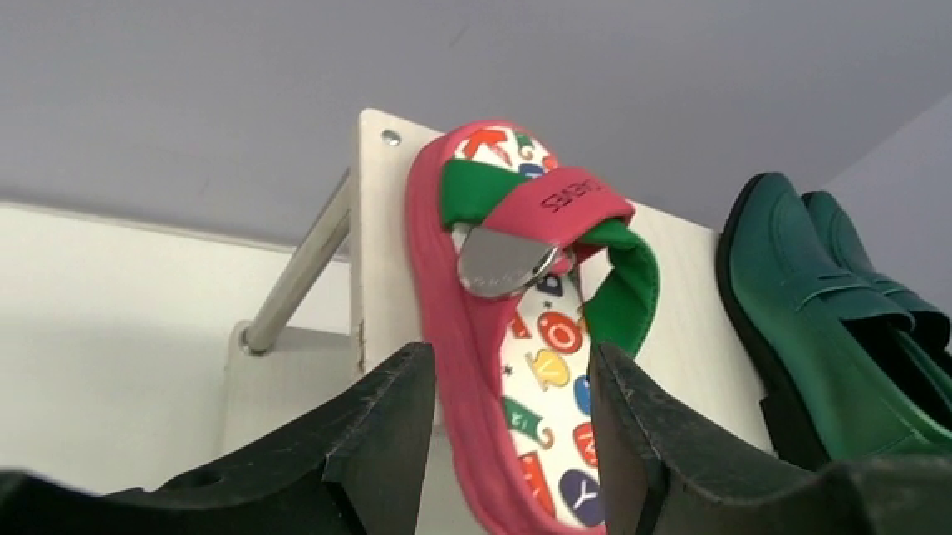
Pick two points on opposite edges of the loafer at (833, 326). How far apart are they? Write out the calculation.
Actual span ≈ 10.6 cm
Opposite edges: (752, 363), (892, 300)
Apparent span = √((892 − 752)² + (363 − 300)²) = 154 px
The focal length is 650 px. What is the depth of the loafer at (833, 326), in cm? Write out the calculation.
Distance = focal length × actual span ÷ apparent span = 650 × 10.6 ÷ 154 = 44.7 cm
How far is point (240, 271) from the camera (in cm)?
66.9
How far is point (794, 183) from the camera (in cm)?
82.9
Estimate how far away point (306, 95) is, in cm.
54.7
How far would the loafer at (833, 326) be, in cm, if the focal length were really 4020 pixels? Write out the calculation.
Distance = focal length × actual span ÷ apparent span = 4020 × 10.6 ÷ 154 = 276.7 cm
